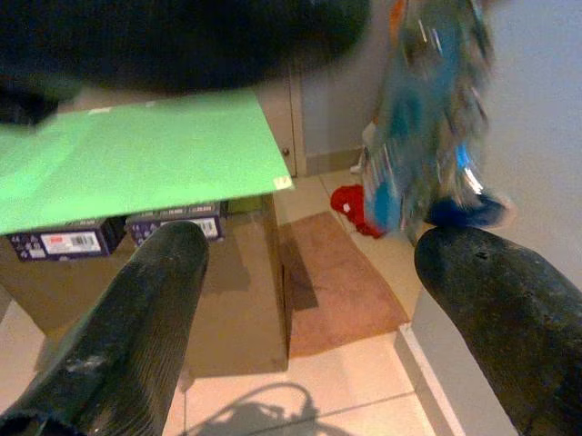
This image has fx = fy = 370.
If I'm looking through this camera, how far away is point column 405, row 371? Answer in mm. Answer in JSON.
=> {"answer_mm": 873}
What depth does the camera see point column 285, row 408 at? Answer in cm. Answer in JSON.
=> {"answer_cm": 84.7}
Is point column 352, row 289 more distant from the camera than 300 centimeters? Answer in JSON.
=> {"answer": false}
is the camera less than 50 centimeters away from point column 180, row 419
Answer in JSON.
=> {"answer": false}
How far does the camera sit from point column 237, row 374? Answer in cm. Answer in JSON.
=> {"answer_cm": 88.3}
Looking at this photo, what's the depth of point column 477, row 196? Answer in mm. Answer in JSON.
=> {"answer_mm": 82}
